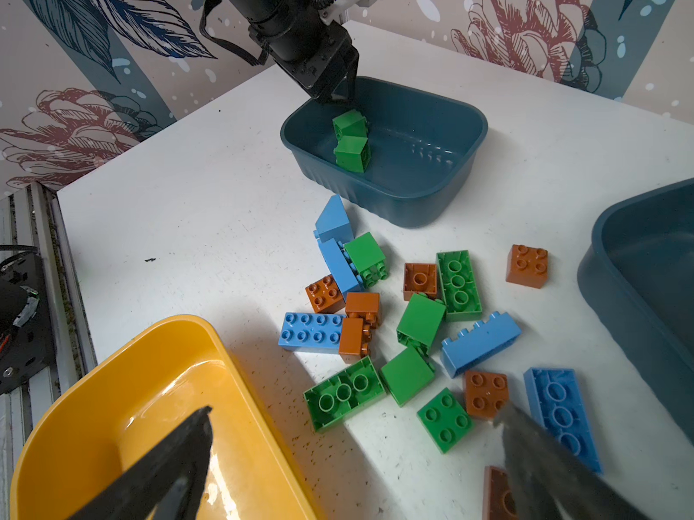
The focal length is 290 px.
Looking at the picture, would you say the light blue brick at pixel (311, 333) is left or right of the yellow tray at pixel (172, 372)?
right
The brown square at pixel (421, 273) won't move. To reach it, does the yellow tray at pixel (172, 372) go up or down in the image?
up
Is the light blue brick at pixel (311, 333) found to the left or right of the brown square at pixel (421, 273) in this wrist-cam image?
left
